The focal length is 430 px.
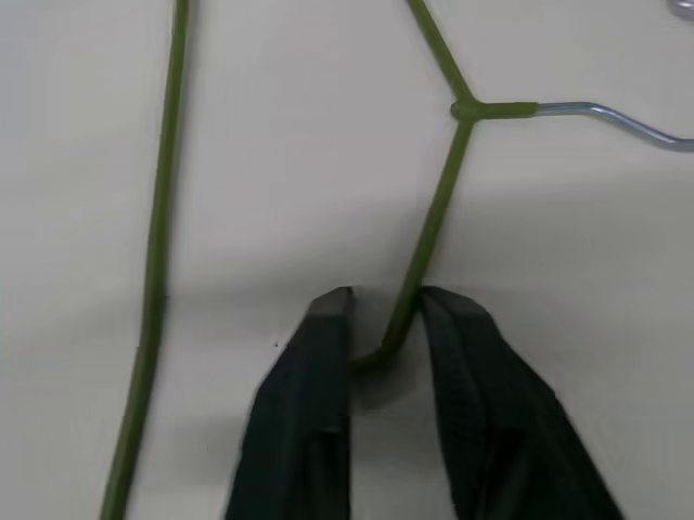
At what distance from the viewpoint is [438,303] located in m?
0.084

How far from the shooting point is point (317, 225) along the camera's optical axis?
0.353 feet

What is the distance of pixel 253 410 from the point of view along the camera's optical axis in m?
0.066

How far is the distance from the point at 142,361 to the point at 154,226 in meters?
0.034

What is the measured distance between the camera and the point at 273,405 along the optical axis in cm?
6.6

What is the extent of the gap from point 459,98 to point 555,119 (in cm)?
2.5

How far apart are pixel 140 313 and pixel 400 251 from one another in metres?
0.066

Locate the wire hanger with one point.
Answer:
[433, 217]

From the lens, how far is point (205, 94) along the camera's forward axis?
0.391ft

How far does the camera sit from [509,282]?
0.332 ft

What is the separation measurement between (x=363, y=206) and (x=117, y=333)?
2.70 inches

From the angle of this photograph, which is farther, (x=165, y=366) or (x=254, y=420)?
(x=165, y=366)

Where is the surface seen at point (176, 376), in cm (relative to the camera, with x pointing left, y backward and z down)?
(4.0, -10.3, 2.8)

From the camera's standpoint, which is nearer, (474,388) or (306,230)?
(474,388)

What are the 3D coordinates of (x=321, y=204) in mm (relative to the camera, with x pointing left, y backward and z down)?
(5, -109, -14)

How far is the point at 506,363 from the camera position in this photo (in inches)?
2.65

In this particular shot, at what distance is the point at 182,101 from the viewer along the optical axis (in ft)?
0.391
